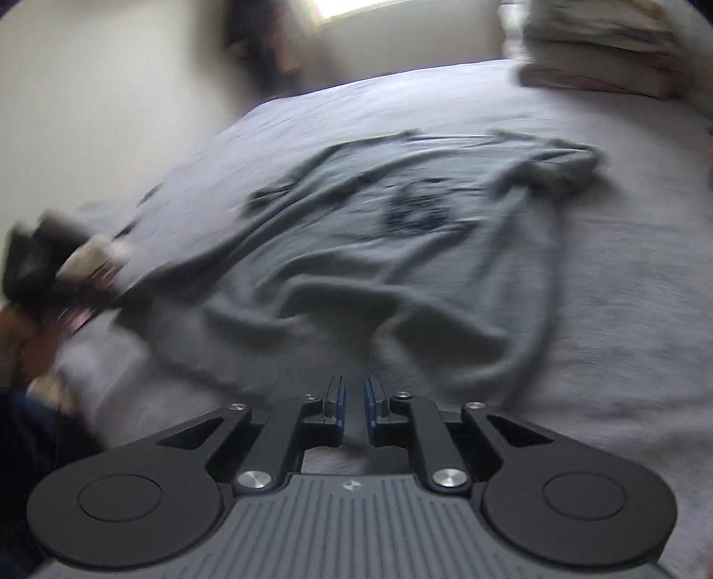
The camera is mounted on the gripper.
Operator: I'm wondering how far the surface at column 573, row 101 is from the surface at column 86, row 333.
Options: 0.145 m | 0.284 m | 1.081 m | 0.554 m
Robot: 1.081 m
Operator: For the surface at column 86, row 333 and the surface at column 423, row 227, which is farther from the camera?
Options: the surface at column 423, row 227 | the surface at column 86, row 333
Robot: the surface at column 86, row 333
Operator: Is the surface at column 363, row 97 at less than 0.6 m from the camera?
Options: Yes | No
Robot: No
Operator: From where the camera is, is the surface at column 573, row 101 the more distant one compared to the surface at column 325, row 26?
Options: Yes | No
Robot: No
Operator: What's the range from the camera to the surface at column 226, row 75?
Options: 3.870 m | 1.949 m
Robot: 1.949 m
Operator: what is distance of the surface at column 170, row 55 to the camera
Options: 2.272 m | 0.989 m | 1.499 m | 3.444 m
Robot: 1.499 m
